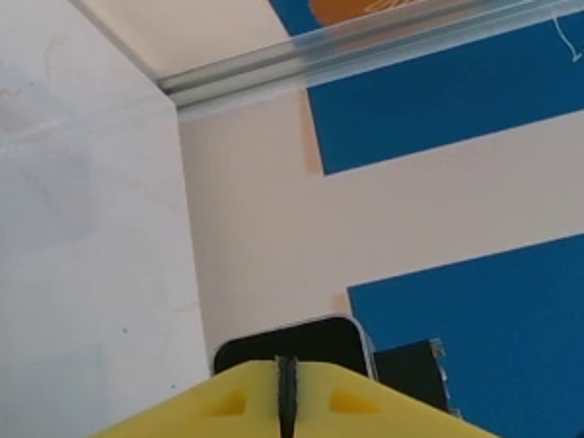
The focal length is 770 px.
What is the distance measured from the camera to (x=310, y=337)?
0.209 metres

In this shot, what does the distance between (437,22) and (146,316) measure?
0.405m

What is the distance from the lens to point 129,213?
593 millimetres

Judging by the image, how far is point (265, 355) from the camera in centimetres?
20.8

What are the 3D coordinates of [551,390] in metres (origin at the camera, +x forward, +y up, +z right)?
(0.659, -0.140, 0.215)

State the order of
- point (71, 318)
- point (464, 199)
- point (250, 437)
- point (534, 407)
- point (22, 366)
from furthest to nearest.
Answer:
point (464, 199), point (534, 407), point (71, 318), point (22, 366), point (250, 437)

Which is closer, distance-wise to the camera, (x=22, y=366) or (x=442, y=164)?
(x=22, y=366)

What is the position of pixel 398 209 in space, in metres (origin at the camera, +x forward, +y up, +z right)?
(0.729, 0.011, 0.100)

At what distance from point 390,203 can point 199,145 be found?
0.206 m

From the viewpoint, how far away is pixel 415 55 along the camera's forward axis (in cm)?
76.2

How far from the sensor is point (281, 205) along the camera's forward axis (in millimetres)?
758

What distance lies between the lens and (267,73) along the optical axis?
777 mm

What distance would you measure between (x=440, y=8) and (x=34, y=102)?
428 mm

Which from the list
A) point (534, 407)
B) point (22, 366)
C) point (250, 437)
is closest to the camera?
point (250, 437)

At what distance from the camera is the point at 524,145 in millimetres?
715

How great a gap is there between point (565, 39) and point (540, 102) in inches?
2.76

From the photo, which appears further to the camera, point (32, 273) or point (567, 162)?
point (567, 162)

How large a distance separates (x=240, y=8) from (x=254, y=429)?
65.0 centimetres

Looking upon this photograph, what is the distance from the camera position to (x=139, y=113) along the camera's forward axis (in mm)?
661

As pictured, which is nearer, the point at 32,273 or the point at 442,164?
the point at 32,273

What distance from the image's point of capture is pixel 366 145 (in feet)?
2.473

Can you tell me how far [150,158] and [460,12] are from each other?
1.105ft

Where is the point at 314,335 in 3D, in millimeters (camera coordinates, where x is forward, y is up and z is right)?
(209, -30, 6)
